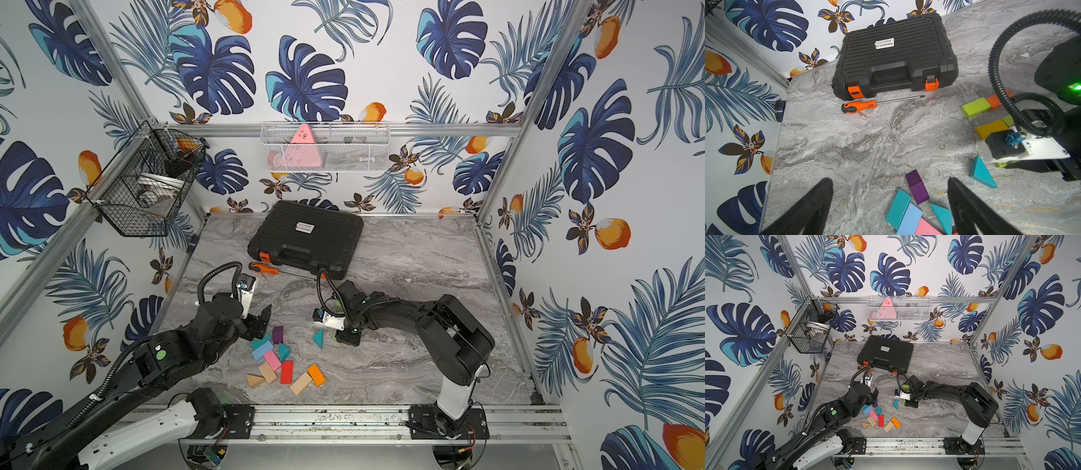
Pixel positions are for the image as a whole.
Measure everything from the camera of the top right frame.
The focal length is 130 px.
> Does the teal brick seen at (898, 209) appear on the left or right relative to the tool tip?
Right.
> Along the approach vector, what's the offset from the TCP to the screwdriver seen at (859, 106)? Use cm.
Estimated 30.3 centimeters.
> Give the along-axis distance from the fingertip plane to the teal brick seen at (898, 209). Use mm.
Approximately 92 millimeters.
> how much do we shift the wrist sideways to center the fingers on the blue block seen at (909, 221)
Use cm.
I'd say 3.8 centimeters right.
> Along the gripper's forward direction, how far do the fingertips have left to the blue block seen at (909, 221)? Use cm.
Estimated 7.5 centimeters.
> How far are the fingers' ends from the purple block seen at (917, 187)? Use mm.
roughly 208 millimeters
